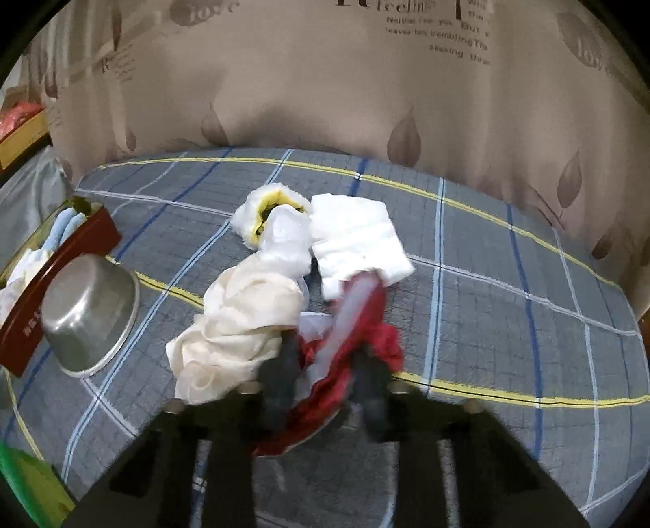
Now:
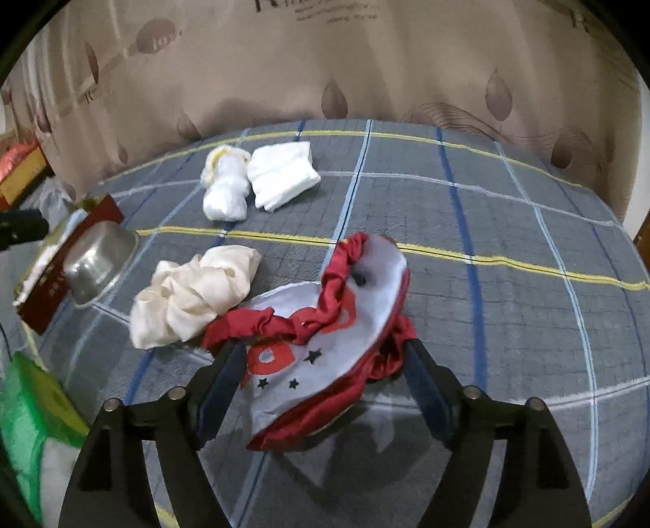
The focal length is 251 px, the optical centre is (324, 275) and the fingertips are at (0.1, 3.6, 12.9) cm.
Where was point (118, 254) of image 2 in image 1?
[113, 310]
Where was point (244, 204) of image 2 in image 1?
[306, 292]
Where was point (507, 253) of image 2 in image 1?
[565, 392]
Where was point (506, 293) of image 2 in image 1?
[558, 438]
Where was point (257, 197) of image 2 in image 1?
[325, 284]
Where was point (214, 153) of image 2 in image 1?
[263, 194]
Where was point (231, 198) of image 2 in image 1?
[293, 283]
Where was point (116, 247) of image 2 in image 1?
[110, 302]
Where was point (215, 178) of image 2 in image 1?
[264, 238]
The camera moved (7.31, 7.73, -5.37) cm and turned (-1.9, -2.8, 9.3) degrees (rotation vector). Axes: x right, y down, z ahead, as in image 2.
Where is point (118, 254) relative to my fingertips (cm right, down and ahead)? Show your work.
In image 1: (113, 310)
Lens distortion: too large to triangulate
Depth by eye ≈ 20.9 cm
Right of the camera ≈ -22.9 cm
Down from the camera ≈ -2.4 cm
Offset = (right, down, depth) - fingertips = (-22.9, -2.4, 20.9) - (0.1, 3.6, 12.9) = (-23.0, -6.0, 8.0) cm
Between the fingers? no
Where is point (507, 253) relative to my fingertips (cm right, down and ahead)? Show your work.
In image 1: (565, 392)
Lens distortion: too large to triangulate
Depth by eye ≈ 16.5 cm
Right of the camera ≈ 15.0 cm
Down from the camera ≈ -1.8 cm
Offset = (right, down, depth) - fingertips = (15.0, -1.8, 16.5) - (0.1, 3.6, 12.9) = (14.9, -5.4, 3.6) cm
Between the fingers? no
